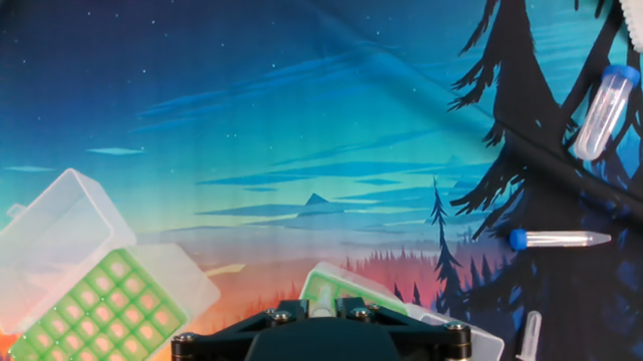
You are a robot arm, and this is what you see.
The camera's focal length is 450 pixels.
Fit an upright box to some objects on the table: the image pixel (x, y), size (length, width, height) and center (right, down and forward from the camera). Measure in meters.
clear microcentrifuge tube: [519, 239]; [0.107, 0.021, 0.016]; [0.257, 0.064, 0.484] m

